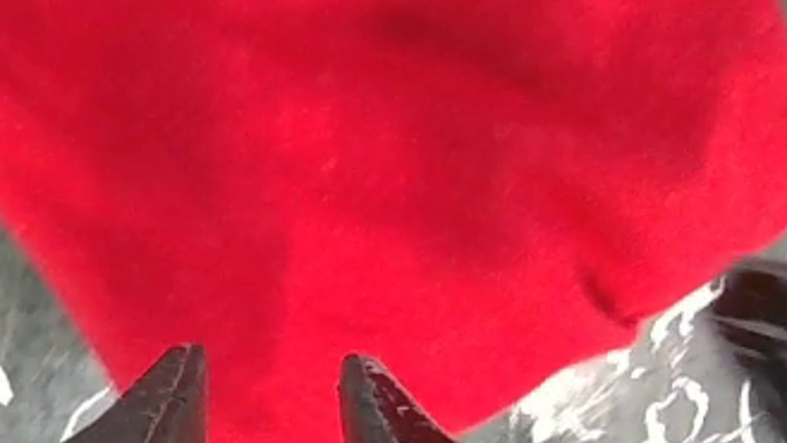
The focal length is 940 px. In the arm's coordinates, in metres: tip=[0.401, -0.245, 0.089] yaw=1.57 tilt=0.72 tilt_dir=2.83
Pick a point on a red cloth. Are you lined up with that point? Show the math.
Red cloth: at (338, 15)
Where the gripper would land if lowered straight down: (204, 297)
Gap right in the picture ≈ 0.029 m
Gap up in the picture ≈ 0.062 m
Picture right, in the arm's axes = (cos(yaw), sin(yaw)) = (cos(1.57), sin(1.57)) = (0.001, 1.000)
Picture up, in the arm's axes = (-sin(yaw), cos(yaw)) = (-1.000, 0.001)
Move = gap right × picture right + gap up × picture up = 0.029 × (0.001, 1.000) + 0.062 × (-1.000, 0.001) = (-0.062, 0.029) m
New position = tip + move = (0.401, -0.245) + (-0.062, 0.029) = (0.339, -0.216) m
Distance to move = √((-0.062)² + 0.029²) = 0.068 m
Lined up (within 0.02 m)? 0.068 ≥ 0.02, so no
